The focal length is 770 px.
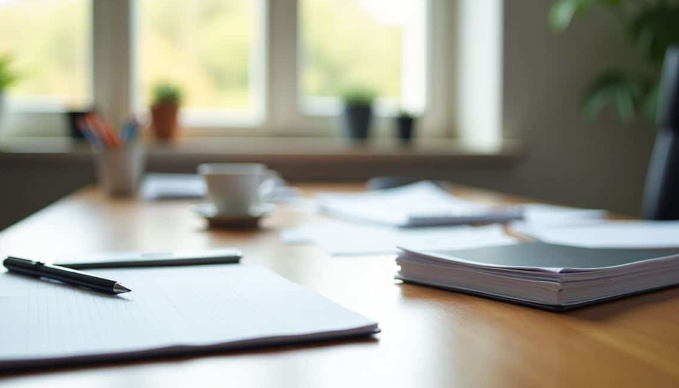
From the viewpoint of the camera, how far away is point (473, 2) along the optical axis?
101 inches

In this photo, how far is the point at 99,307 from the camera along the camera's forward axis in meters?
0.56

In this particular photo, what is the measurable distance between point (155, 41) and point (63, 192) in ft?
1.94

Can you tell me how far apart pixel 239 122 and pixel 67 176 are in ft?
1.93

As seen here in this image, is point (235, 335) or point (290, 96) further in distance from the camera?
point (290, 96)

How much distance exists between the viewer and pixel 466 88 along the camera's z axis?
2626 millimetres

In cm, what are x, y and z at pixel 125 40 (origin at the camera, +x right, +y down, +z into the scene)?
(-69, -49, 247)

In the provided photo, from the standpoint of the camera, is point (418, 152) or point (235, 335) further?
point (418, 152)

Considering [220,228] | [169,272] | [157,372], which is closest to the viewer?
[157,372]

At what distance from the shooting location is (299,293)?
62 centimetres

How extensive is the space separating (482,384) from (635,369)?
0.09 meters

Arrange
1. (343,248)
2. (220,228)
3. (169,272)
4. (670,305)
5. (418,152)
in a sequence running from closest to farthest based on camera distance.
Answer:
(670,305)
(169,272)
(343,248)
(220,228)
(418,152)

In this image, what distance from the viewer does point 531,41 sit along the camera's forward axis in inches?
96.5

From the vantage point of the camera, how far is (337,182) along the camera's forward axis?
2418 mm

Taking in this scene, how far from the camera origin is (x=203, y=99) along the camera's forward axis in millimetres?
2591

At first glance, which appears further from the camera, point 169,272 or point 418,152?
point 418,152

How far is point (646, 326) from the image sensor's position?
0.54 m

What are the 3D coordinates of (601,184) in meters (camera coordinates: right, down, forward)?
(0.88, -0.03, 2.58)

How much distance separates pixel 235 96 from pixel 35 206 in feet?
2.40

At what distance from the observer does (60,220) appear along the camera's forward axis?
1200 mm

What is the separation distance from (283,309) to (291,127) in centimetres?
208

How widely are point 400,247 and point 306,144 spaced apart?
182 centimetres

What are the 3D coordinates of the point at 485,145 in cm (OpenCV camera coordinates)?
(48, -16, 252)
